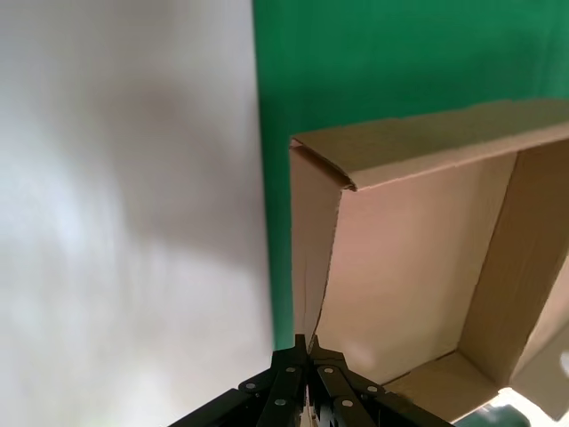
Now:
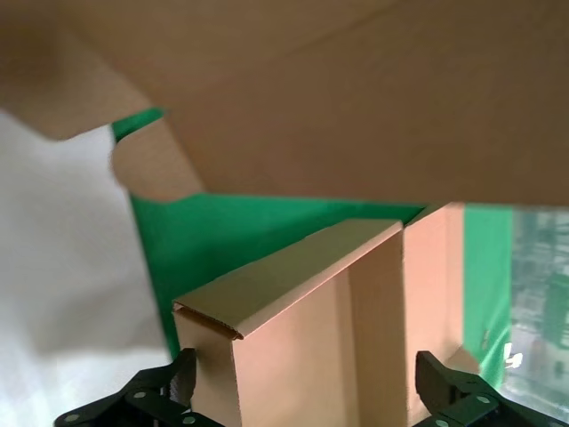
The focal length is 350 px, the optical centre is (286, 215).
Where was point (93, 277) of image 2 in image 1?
[212, 51]
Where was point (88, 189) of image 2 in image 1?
out of view
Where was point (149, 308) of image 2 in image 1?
[251, 96]
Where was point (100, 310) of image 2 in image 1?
[213, 82]
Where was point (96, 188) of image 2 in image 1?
out of view
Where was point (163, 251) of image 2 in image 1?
[270, 46]
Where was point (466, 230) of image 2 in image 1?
out of view
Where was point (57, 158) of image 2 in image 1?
out of view
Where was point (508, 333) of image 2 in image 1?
out of view
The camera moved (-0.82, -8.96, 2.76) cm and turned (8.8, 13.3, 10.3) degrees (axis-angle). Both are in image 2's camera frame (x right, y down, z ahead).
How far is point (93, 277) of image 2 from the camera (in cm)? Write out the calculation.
In image 1: (212, 51)
Lens distortion: small
Corrected for the turn = (212, 51) rotated by (-8.8, -13.3, -10.3) degrees = (103, 125)
Disparity in y = 125 - 277 = -152 px
Pixels from centre = 125 - 215 = -90 px
Depth = (focal length * move down - pixels from centre * move ahead) / disparity = (350 * (-8.96) - (-90) * 2.76) / (-152) = (-3136 - (-248.4)) / (-152) = -2887.6 / (-152) = 19.0 cm
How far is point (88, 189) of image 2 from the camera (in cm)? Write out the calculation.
In image 1: out of view, so can't triangulate
Depth by eye: about 18.0 cm
